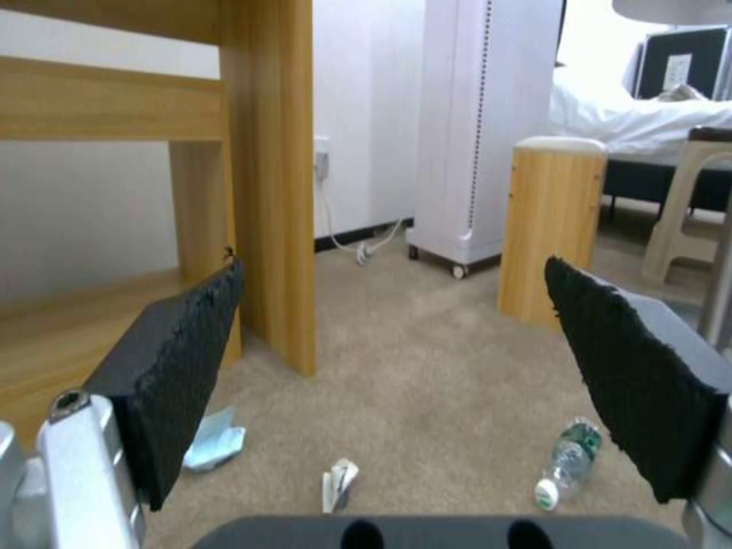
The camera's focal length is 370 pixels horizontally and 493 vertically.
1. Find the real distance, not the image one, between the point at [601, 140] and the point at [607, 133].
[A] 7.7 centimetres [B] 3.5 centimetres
B
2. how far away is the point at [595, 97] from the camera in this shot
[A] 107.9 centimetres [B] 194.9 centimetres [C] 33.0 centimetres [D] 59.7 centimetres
B
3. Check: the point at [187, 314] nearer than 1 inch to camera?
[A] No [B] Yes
A
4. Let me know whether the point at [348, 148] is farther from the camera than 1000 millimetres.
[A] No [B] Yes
B
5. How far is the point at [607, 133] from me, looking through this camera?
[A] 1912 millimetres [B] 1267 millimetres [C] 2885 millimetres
A
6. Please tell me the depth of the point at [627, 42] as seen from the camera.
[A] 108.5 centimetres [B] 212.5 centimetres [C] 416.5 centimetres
C
